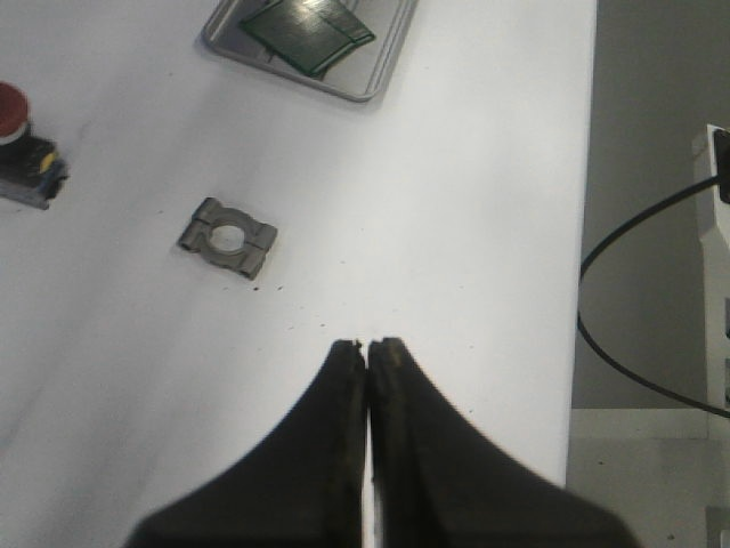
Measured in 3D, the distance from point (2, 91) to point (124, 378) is 16.8 centimetres.
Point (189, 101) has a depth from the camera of 41.9 centimetres.
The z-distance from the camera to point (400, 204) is 40.9 centimetres.
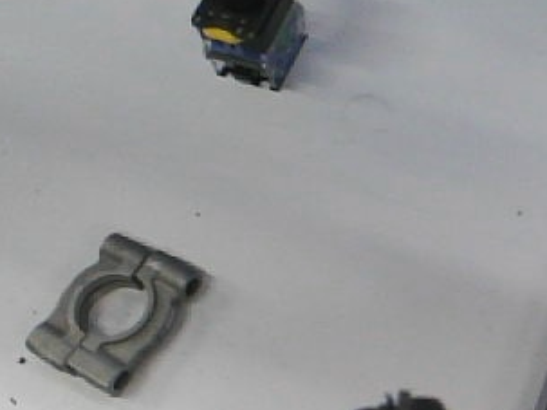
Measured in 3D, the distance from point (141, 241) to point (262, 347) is 6.8 centimetres.
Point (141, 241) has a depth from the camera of 35.4 centimetres.
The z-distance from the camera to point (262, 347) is 32.2 centimetres.
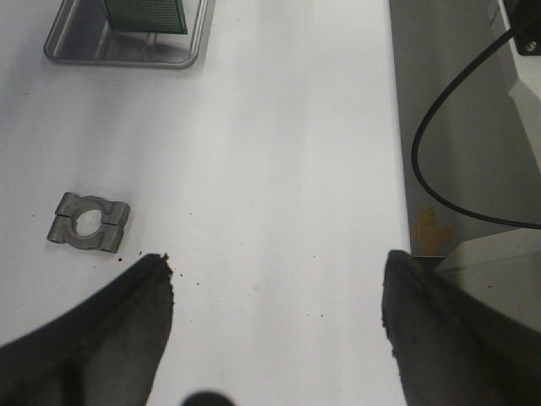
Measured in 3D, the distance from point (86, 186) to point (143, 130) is 6.6 centimetres.
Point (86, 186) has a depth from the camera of 33.8 centimetres.
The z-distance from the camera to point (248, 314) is 28.9 centimetres.
